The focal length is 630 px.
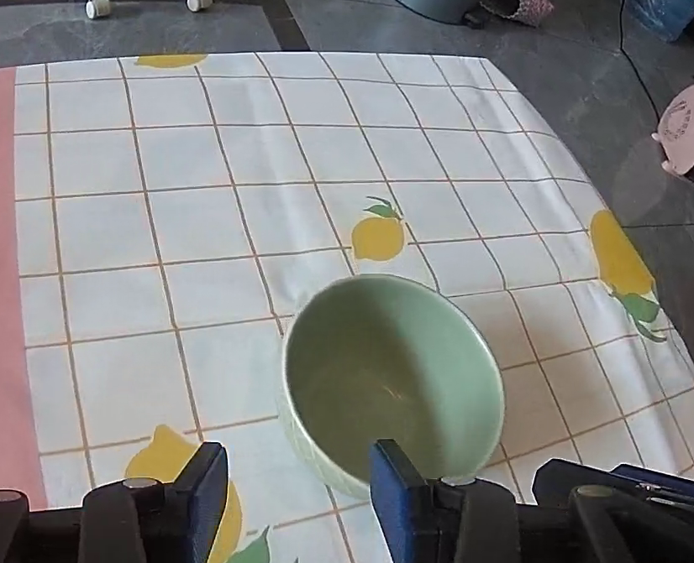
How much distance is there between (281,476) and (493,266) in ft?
0.603

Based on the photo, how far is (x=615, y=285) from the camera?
396 mm

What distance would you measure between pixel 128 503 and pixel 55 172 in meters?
0.251

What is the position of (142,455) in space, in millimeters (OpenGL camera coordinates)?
(-81, -69, -234)

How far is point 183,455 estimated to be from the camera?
9.47 inches

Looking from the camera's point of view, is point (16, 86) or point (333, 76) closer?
point (16, 86)

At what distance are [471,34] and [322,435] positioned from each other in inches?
51.40

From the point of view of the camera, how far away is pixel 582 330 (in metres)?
0.364

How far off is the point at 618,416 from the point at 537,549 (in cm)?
28.2

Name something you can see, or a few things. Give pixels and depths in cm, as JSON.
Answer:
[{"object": "table", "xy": [217, 184], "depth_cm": 32.5}]

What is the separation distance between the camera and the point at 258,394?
0.268 metres

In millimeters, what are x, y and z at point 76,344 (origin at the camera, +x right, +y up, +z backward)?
(-115, -26, -249)

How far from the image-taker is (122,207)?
11.62 inches

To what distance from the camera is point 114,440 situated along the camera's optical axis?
23.3 centimetres

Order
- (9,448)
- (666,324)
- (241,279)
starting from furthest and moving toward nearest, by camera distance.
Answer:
(666,324)
(241,279)
(9,448)

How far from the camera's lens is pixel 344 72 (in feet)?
1.386

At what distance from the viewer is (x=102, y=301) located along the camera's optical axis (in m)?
0.264
